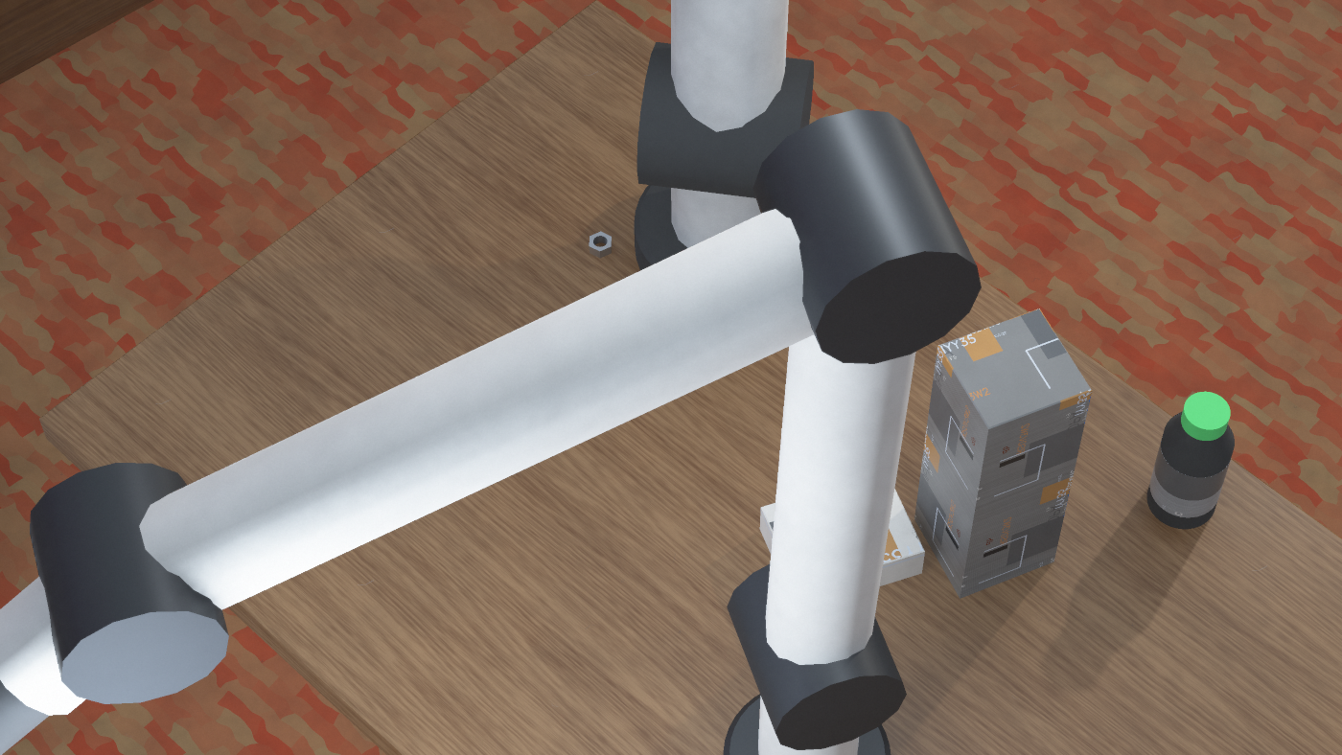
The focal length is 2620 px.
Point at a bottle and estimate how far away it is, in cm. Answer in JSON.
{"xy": [1191, 463], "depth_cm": 171.0}
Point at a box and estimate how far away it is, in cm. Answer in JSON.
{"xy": [1000, 451], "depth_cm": 160.4}
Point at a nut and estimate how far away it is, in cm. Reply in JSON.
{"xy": [600, 240], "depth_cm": 191.3}
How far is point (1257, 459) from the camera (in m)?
2.68
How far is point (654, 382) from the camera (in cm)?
120.6
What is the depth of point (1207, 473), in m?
1.72
